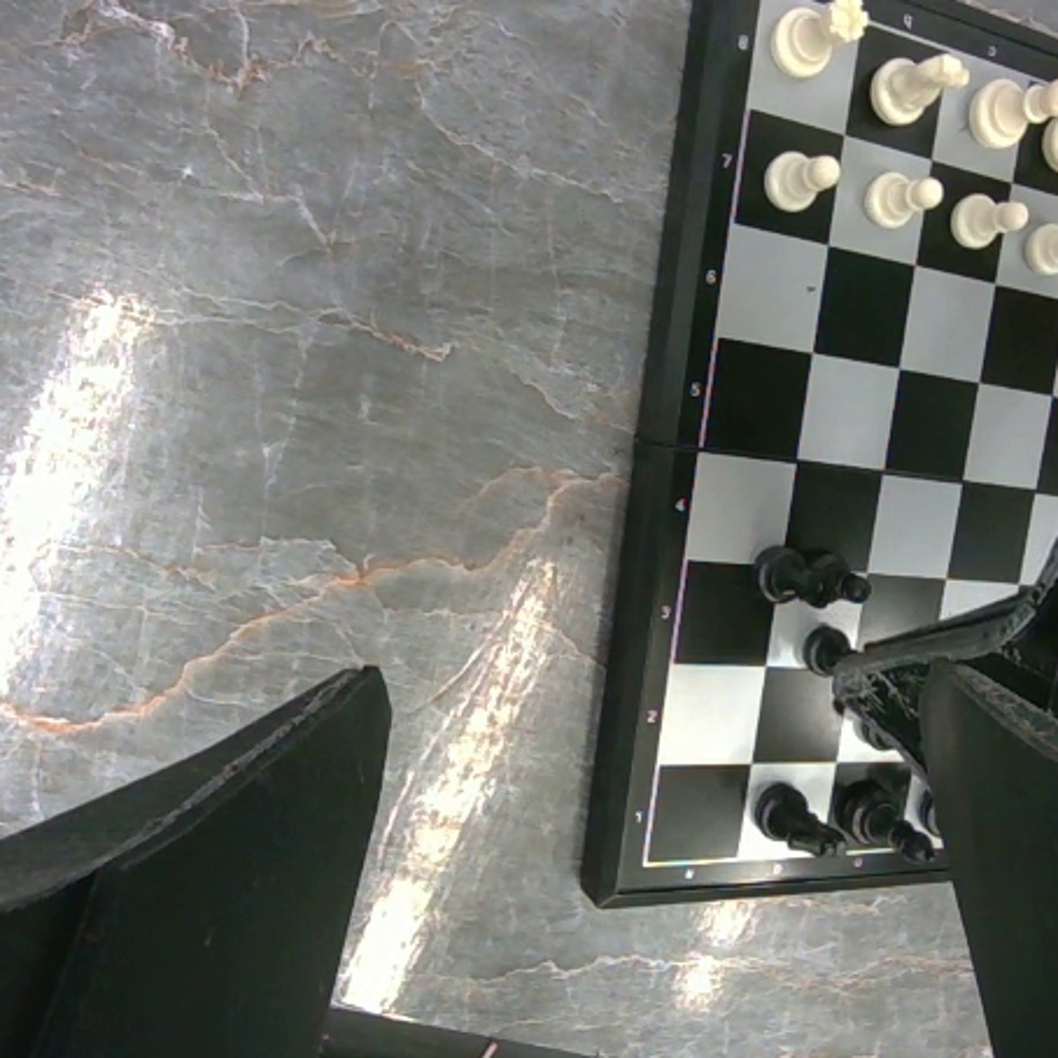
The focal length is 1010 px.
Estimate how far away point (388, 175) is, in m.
0.261
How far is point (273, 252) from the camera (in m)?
0.254
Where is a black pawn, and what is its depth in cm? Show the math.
Location: (791, 826)
Endpoints: (762, 794), (825, 856)
Apparent size = sqrt((825 - 762)^2 + (856 - 794)^2) = 88 px
Actual size ≈ 2.8 cm
Distance from the camera = focal length * actual size / apparent size = 1010 * 2.8 / 88 = 32.1 cm
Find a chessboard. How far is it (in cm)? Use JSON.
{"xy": [914, 395], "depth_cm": 31.7}
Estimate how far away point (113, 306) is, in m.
0.242
